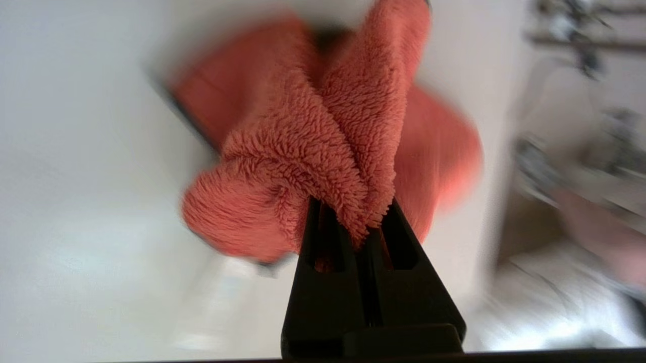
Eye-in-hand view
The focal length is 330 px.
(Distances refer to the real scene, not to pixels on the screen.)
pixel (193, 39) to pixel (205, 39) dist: 0.6 cm.
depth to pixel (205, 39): 17.9 cm.
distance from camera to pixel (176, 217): 18.9 cm.
